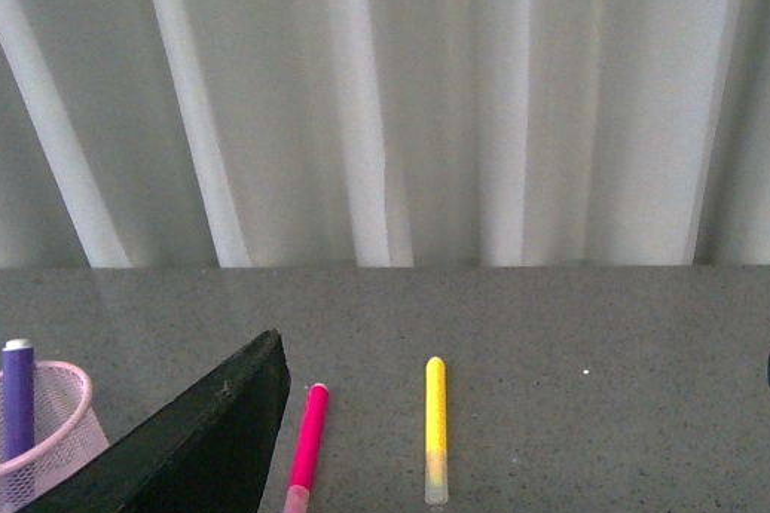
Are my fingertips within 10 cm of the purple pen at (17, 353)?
No
